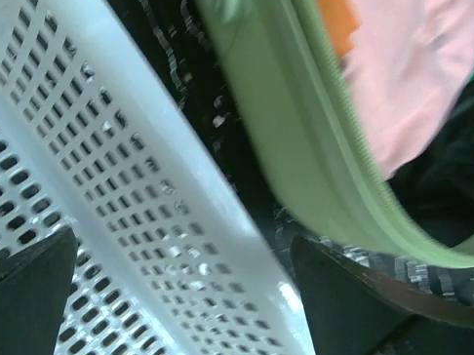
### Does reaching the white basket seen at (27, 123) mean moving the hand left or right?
left

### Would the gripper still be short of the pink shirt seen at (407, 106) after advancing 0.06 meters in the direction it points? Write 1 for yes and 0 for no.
1

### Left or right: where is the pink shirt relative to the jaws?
right

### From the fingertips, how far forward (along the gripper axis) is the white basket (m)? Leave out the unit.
0.076

